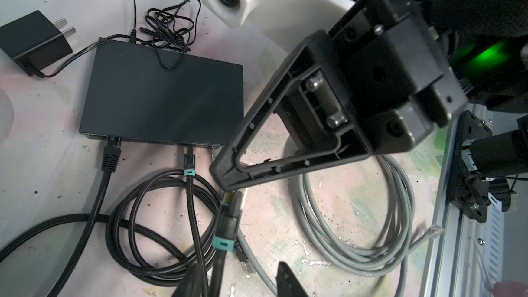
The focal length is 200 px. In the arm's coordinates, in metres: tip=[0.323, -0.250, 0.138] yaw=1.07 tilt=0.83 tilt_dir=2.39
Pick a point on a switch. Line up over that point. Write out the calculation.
Switch: pixel (161, 97)
Where the gripper would land: (202, 246)
Gap right in the picture: about -0.055 m
Gap up in the picture: about 0.140 m
Picture right, in the arm's axes = (cos(yaw), sin(yaw)) = (cos(1.07), sin(1.07)) = (0.480, 0.877)
Picture up, in the arm's axes = (-sin(yaw), cos(yaw)) = (-0.877, 0.480)
Move = gap right * picture right + gap up * picture up = -0.055 * (0.480, 0.877) + 0.140 * (-0.877, 0.480) = (-0.149, 0.019) m
New position = tip + move = (0.323, -0.250) + (-0.149, 0.019) = (0.174, -0.231) m
Length of the move = sqrt((-0.149)^2 + 0.019^2) = 0.150 m
Already lined up (within 0.02 m)? 0.150 >= 0.02, so no
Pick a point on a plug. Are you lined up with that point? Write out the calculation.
Plug: pixel (230, 217)
Where the gripper would land: (202, 246)
Gap right in the picture: about -0.002 m
Gap up in the picture: about 0.022 m
Picture right, in the arm's axes = (cos(yaw), sin(yaw)) = (cos(1.07), sin(1.07)) = (0.480, 0.877)
Picture up, in the arm's axes = (-sin(yaw), cos(yaw)) = (-0.877, 0.480)
Move = gap right * picture right + gap up * picture up = -0.002 * (0.480, 0.877) + 0.022 * (-0.877, 0.480) = (-0.020, 0.009) m
New position = tip + move = (0.323, -0.250) + (-0.020, 0.009) = (0.303, -0.241) m
Length of the move = sqrt((-0.020)^2 + 0.009^2) = 0.022 m
Lined up (within 0.02 m)? 0.022 >= 0.02, so no
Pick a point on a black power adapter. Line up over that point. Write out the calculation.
Black power adapter: pixel (29, 40)
Where the gripper would land: (202, 246)
Gap right in the picture: about -0.178 m
Gap up in the picture: about 0.177 m
Picture right, in the arm's axes = (cos(yaw), sin(yaw)) = (cos(1.07), sin(1.07)) = (0.480, 0.877)
Picture up, in the arm's axes = (-sin(yaw), cos(yaw)) = (-0.877, 0.480)
Move = gap right * picture right + gap up * picture up = -0.178 * (0.480, 0.877) + 0.177 * (-0.877, 0.480) = (-0.241, -0.071) m
New position = tip + move = (0.323, -0.250) + (-0.241, -0.071) = (0.082, -0.321) m
Length of the move = sqrt((-0.241)^2 + (-0.071)^2) = 0.251 m
Already lined up (within 0.02 m)? 0.251 >= 0.02, so no
